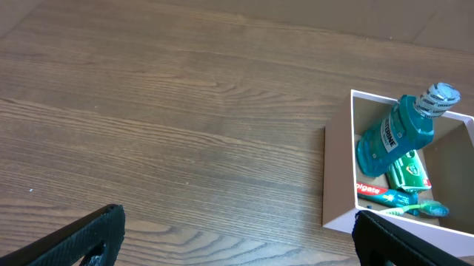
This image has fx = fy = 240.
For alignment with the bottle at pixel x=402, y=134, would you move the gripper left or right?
right
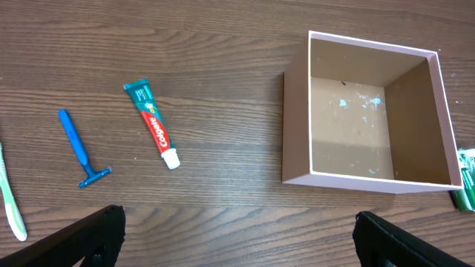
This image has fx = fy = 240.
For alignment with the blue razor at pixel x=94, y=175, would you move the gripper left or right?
left
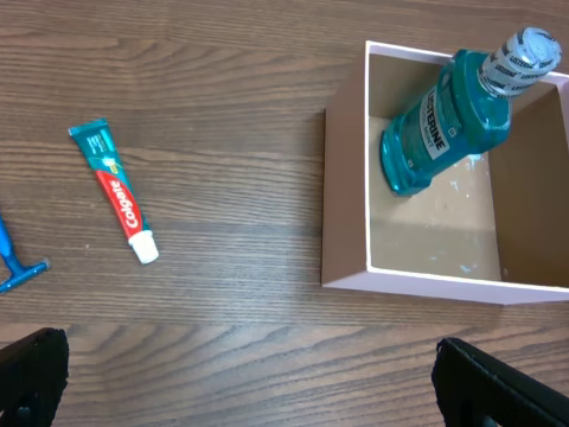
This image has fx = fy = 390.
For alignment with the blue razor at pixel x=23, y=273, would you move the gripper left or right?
left
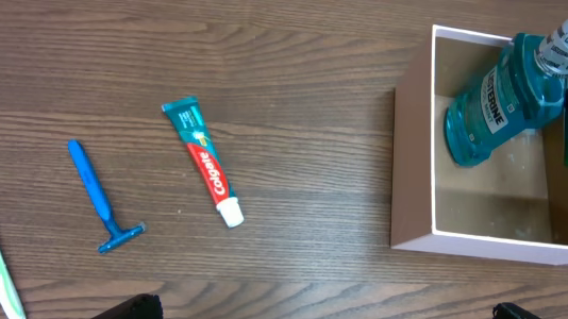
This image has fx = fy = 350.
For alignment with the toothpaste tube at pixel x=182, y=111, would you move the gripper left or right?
left
